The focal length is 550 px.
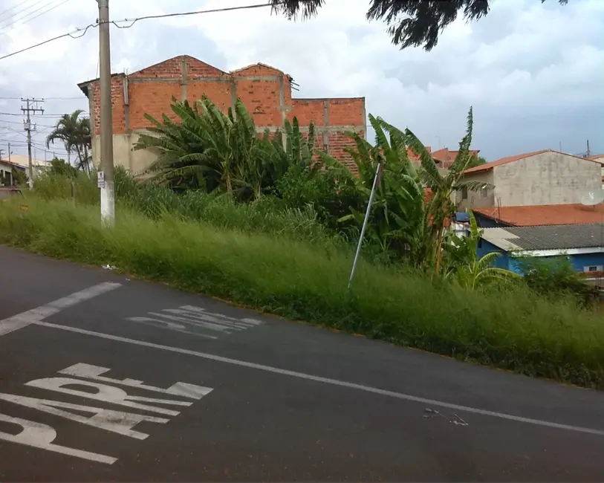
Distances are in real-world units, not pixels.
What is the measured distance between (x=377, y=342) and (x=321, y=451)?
12.6 feet

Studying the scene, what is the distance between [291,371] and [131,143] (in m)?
13.9

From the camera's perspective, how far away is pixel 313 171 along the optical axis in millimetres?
15398

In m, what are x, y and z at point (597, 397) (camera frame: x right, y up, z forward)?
(3.49, -1.85, 6.46)

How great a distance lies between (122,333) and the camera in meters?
6.94

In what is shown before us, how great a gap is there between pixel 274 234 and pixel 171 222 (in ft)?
6.94

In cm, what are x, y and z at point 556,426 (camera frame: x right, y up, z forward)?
(240, -174, 516)

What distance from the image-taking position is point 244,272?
9.06 meters

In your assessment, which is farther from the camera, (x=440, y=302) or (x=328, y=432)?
(x=440, y=302)

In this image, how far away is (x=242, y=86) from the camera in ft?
61.0

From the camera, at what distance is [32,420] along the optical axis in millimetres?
4270

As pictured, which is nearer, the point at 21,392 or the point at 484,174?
the point at 21,392

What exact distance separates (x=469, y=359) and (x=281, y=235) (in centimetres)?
526

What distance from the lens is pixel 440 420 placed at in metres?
4.88

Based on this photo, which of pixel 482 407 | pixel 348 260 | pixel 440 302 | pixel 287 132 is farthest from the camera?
pixel 287 132

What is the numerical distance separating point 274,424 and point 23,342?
3.55 meters

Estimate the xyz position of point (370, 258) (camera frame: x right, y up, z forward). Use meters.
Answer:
(1.36, -0.33, 10.93)

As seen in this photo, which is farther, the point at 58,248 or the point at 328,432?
the point at 58,248

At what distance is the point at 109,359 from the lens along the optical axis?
19.4ft

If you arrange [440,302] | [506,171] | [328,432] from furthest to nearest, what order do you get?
[506,171], [440,302], [328,432]

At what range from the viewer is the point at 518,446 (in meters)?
4.44

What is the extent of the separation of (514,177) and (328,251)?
34.1 meters

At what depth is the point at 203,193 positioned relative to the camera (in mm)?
14273
